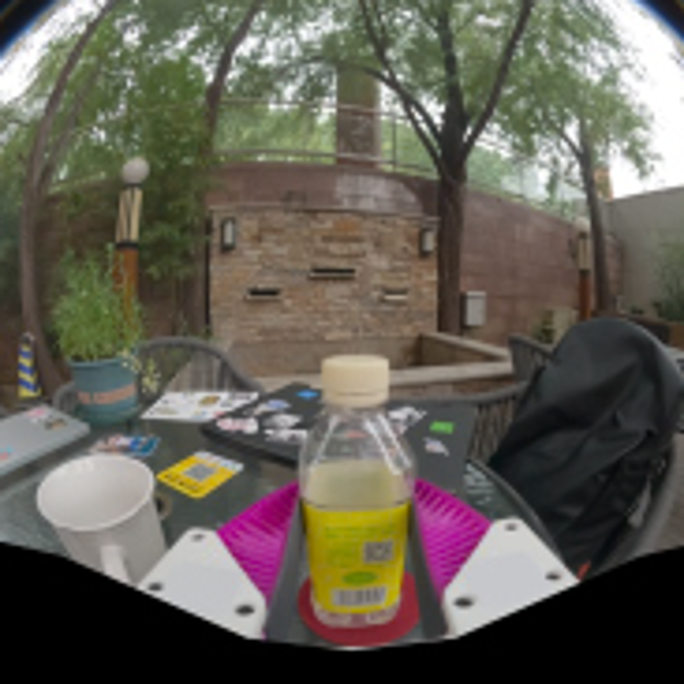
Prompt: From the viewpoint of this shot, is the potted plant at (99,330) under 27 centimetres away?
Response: nope

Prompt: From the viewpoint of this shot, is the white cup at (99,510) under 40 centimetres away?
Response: yep

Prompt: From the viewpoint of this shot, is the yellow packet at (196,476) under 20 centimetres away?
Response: nope

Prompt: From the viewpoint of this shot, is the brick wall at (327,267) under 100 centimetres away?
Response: nope

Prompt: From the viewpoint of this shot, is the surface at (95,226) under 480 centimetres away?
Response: yep

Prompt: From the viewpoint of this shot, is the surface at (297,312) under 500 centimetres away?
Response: yep

